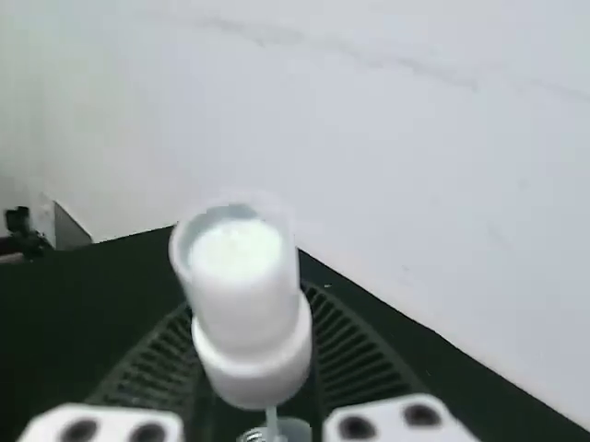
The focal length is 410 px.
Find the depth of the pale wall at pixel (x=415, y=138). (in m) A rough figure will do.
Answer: 0.34 m.
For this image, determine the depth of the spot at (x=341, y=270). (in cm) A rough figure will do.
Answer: 43 cm.
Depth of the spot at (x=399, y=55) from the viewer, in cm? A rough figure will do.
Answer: 32 cm.
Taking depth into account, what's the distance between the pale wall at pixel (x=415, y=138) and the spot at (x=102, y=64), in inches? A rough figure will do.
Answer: 19 in.
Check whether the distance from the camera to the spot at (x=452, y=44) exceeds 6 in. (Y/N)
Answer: Y.
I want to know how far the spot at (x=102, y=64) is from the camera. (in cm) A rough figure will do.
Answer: 60 cm.
